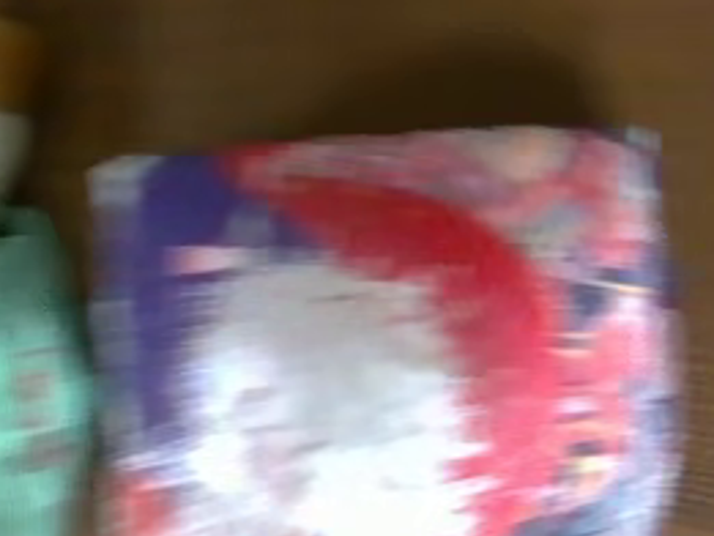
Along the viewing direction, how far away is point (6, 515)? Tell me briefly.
Depth: 23.9 cm.
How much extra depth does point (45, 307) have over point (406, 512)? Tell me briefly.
Roughly 7.8 cm.
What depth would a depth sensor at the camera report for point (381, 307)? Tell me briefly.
Depth: 17.1 cm.
